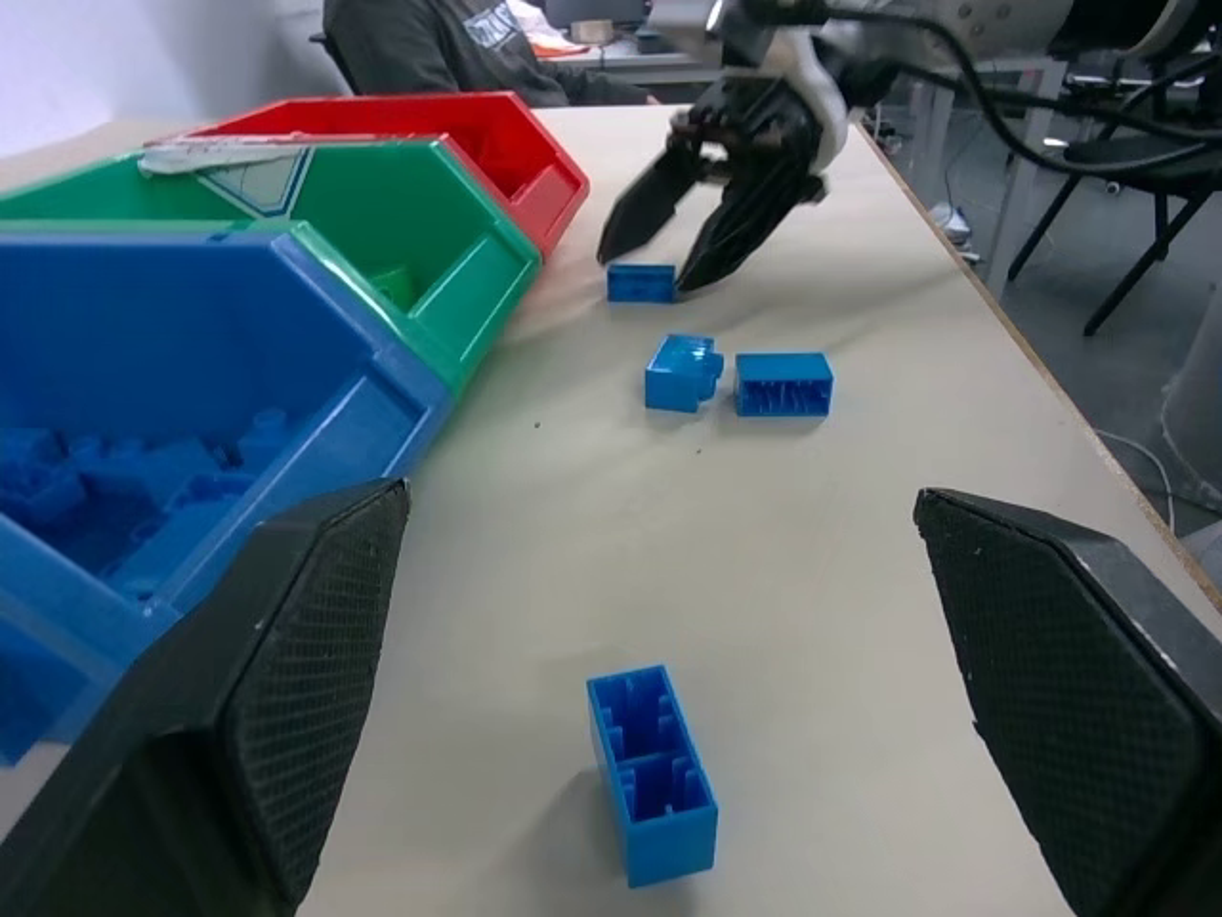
object width the small blue block @ x=778, y=383 (centimetres) = 2
